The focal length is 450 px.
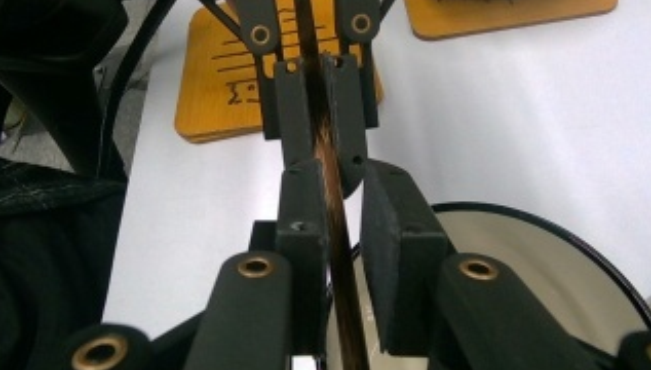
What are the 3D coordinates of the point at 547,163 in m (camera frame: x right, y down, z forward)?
(0.124, -0.012, 0.257)

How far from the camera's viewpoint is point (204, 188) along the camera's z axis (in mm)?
280

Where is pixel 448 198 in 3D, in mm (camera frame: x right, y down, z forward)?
(68, 7, 254)

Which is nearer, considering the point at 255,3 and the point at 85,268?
the point at 255,3

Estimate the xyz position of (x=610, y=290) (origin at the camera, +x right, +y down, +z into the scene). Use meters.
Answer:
(0.078, 0.029, 0.129)

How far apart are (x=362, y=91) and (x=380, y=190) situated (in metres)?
0.050

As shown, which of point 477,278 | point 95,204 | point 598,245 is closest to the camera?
point 477,278

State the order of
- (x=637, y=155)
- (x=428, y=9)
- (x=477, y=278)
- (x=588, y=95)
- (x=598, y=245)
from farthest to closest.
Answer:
(x=428, y=9), (x=588, y=95), (x=637, y=155), (x=598, y=245), (x=477, y=278)

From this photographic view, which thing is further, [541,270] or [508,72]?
[508,72]

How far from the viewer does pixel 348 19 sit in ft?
0.391

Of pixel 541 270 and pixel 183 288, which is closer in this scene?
pixel 541 270

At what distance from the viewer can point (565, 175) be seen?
25.2cm

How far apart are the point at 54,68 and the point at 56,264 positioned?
0.151 meters

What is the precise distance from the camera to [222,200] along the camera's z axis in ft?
0.896

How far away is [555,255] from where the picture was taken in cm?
14.0

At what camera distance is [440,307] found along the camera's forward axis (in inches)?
2.65

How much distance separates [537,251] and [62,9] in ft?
1.217

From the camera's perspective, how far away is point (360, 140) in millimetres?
124

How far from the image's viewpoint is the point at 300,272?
7.5 centimetres

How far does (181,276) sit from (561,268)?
18.9 cm

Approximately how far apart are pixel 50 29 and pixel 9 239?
164mm

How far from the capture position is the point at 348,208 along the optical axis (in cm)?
26.2

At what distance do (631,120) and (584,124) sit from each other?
0.025m
